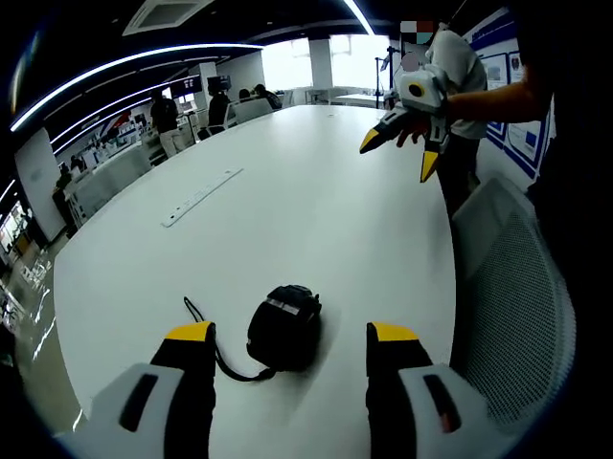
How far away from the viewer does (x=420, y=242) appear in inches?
12.23

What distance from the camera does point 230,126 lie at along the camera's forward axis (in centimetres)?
256.4

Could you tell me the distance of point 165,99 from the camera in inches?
72.05

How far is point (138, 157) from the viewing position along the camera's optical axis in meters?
0.74

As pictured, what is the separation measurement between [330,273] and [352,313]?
0.224 feet

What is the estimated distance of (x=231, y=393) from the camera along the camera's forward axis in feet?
0.54

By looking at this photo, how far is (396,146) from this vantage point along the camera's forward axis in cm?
68.0

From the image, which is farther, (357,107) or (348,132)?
(357,107)

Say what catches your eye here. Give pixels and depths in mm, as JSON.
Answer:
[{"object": "tape measure", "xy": [284, 328], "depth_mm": 154}]

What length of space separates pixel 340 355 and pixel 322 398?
56mm

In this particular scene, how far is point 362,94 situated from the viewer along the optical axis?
4.07m

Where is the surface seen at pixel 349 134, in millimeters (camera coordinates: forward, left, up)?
(815, -223, 444)

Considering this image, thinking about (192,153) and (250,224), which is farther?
(192,153)

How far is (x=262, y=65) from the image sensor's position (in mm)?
4579

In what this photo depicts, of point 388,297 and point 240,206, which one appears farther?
point 240,206

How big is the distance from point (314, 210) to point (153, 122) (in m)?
2.96

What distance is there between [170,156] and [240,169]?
2.70 meters

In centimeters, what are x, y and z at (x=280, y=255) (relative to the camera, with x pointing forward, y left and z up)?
(31.8, 3.1, -3.7)
